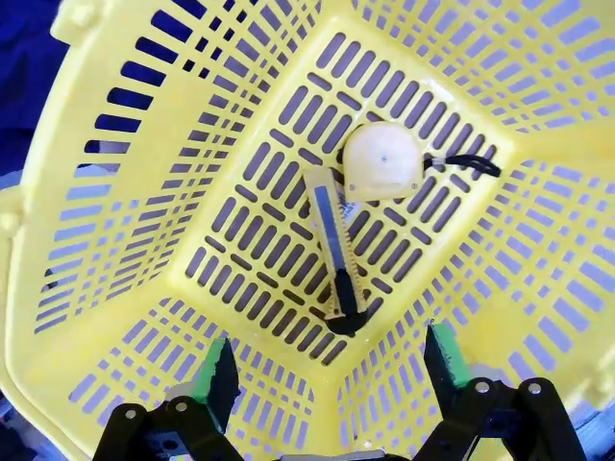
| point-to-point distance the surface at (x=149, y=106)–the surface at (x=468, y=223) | 242 mm |
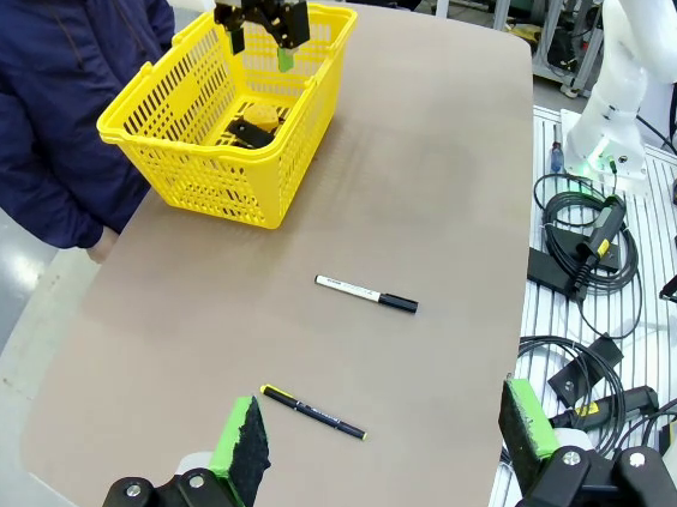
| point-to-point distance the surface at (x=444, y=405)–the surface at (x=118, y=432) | 403 mm |
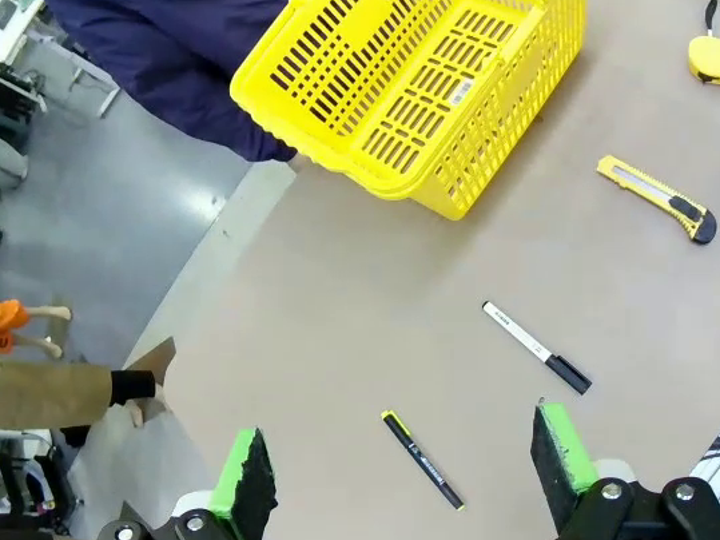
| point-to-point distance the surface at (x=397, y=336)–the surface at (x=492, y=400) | 127 mm |
